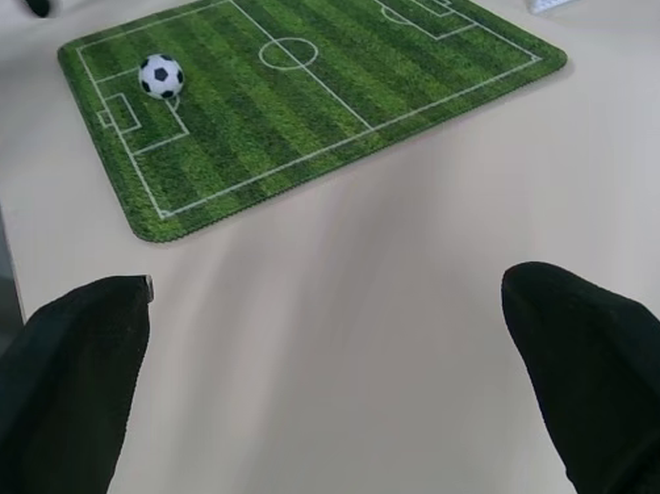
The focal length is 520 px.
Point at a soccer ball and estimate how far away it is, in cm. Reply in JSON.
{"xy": [159, 75], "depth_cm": 26.9}
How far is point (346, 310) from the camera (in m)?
0.178
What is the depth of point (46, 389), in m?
0.064
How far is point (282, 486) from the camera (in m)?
0.142
